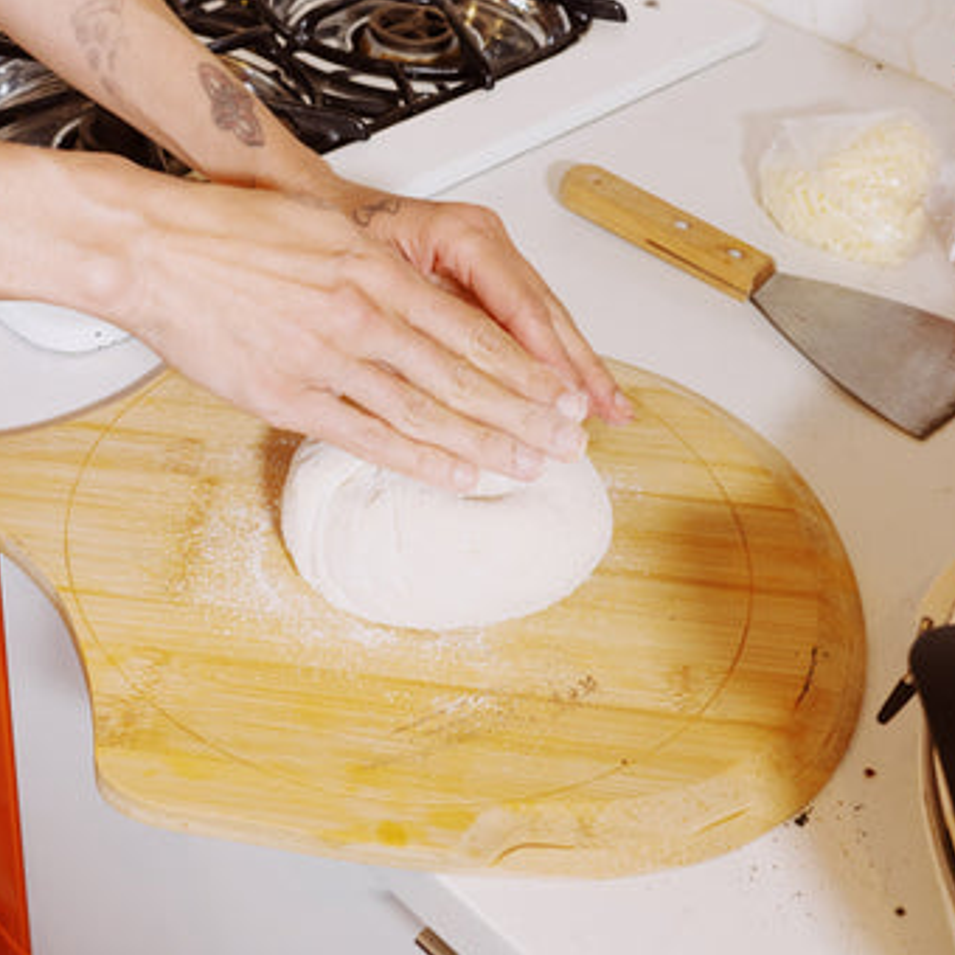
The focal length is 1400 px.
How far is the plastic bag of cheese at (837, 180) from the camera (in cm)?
83.9
